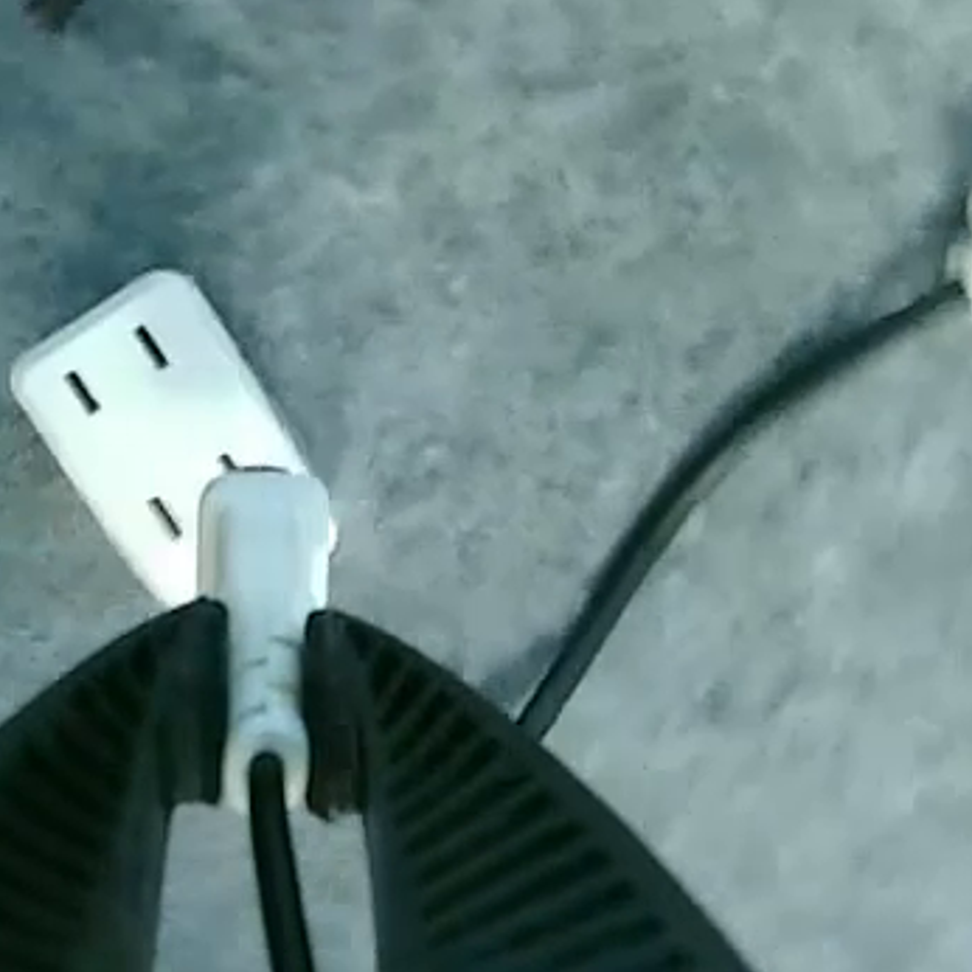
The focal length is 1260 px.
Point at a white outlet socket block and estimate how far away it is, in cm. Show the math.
Position in the image: (144, 397)
Edges: (81, 493), (255, 379)
Apparent span = √((255 - 81)² + (493 - 379)²) = 208 px
Actual span ≈ 3.1 cm
Distance from the camera = focal length · actual span / apparent span = 1260 · 3.1 / 208 = 18.8 cm
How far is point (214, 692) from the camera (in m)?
0.12
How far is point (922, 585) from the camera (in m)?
0.20
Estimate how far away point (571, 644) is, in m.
0.20
